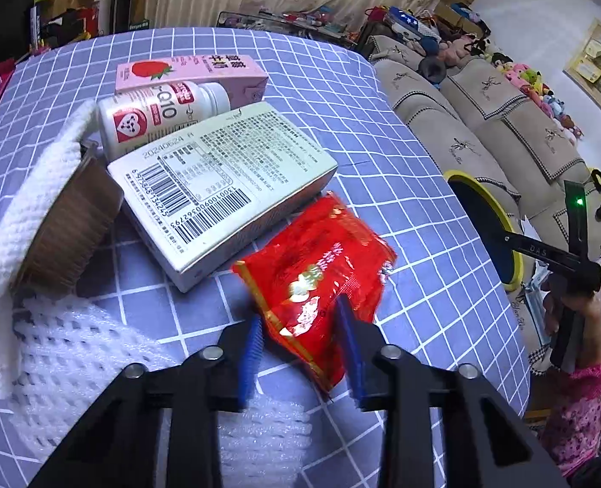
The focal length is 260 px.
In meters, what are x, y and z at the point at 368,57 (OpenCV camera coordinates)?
(0.563, -1.525, 1.707)

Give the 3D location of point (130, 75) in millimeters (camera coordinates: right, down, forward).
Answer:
(-120, -119, 127)

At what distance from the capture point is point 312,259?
117mm

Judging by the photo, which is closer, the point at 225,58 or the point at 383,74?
the point at 225,58

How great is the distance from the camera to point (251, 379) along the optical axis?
7.2 cm

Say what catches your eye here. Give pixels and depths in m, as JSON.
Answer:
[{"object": "white barcode box", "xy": [223, 184], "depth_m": 0.118}, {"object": "red snack wrapper", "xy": [321, 274], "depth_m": 0.115}, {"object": "white bottle", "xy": [154, 113], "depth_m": 0.113}, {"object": "pink carton", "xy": [188, 73], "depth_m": 0.148}, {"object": "purple checked tablecloth", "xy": [405, 197], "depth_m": 0.214}]

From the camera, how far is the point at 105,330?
9.1 centimetres

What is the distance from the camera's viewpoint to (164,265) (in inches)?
4.14

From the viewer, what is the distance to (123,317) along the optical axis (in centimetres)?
10.0

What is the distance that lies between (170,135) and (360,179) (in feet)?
0.47

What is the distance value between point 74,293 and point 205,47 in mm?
291

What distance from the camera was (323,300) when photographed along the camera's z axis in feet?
0.36

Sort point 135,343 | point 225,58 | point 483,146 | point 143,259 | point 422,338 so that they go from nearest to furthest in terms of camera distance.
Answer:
point 135,343 < point 143,259 < point 422,338 < point 225,58 < point 483,146

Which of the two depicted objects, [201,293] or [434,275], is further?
[434,275]

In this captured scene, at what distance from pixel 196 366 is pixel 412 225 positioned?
0.613 feet

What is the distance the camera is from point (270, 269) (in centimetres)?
11.4

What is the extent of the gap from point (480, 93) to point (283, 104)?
199.0 centimetres

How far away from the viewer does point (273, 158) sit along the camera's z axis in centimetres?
13.8
